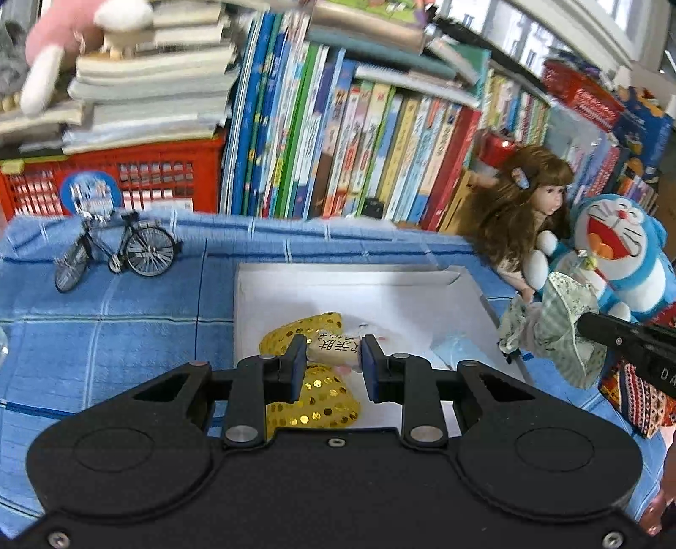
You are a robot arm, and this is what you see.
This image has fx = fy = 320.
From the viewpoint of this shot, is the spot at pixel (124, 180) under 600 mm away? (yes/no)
Yes
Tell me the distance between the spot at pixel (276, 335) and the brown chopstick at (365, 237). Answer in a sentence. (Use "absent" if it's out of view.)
absent
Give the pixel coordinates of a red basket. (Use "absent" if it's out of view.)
(105, 178)
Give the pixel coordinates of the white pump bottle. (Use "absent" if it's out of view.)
absent
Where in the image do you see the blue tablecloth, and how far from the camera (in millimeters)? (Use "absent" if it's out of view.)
(126, 338), 255 mm
